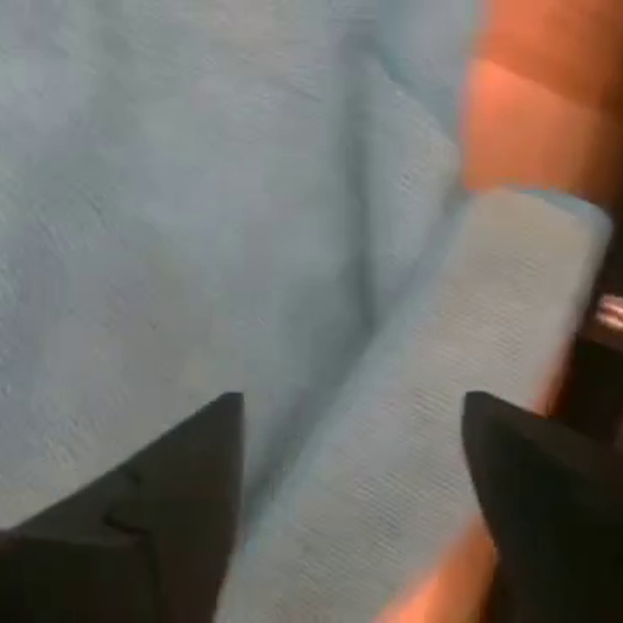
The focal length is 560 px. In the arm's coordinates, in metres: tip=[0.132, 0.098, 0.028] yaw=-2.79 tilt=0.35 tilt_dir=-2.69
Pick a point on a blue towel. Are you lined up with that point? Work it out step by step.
Blue towel: at (104, 201)
Spot straight below the gripper: (288, 339)
Gap right in the picture ~ -0.041 m
Gap up in the picture ~ 0.035 m
Picture right, in the arm's axes = (cos(yaw), sin(yaw)) = (cos(-2.79), sin(-2.79)) = (-0.939, -0.344)
Picture up, in the arm's axes = (-sin(yaw), cos(yaw)) = (0.344, -0.939)
Move = gap right * picture right + gap up * picture up = -0.041 * (-0.939, -0.344) + 0.035 * (0.344, -0.939) = (0.051, -0.019) m
Target = tip + move = (0.132, 0.098) + (0.051, -0.019) = (0.183, 0.079) m
Distance to move = sqrt(0.051**2 + (-0.019)**2) = 0.054 m
Lined up (within 0.02 m)? 0.054 >= 0.02, so no
